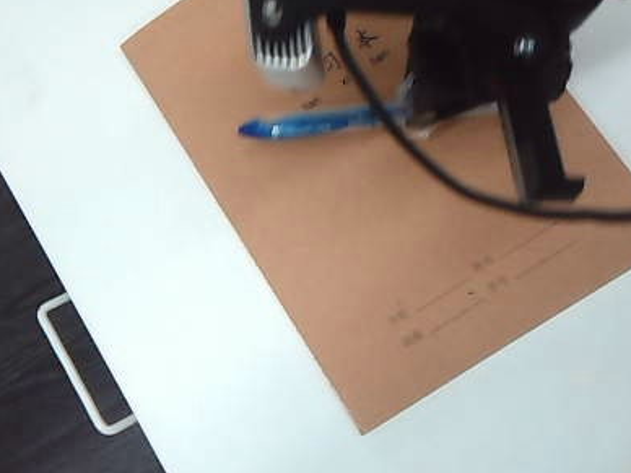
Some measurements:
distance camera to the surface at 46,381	45.1 inches
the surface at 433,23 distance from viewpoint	10.4 inches
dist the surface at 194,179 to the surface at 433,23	7.2 inches
